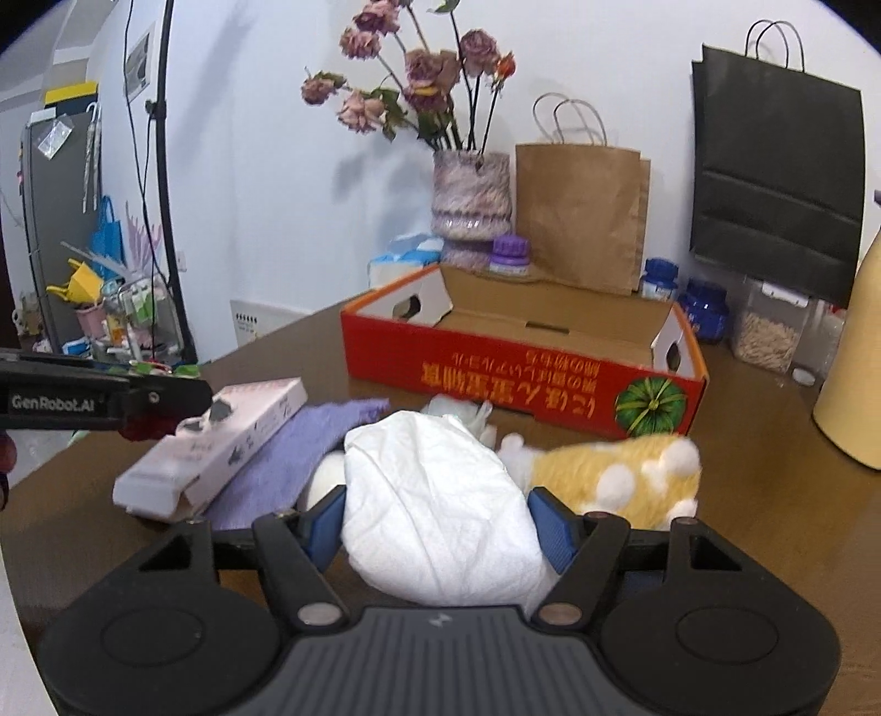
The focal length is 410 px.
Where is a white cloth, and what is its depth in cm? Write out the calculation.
Pixel: (439, 528)
Edges: (346, 502), (531, 519)
Size in the image = sqrt((531 - 346)**2 + (519 - 502)**2) = 186 px
Physical size ~ 5.9 cm
Distance from the camera = focal length * physical size / size in the image = 410 * 5.9 / 186 = 13.0 cm
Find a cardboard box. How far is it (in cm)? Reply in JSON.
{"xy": [616, 366], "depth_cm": 28.6}
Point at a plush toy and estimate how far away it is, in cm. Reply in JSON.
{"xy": [647, 481], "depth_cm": 16.8}
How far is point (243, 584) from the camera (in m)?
0.188
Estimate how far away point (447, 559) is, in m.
0.114
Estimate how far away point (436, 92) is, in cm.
43.5
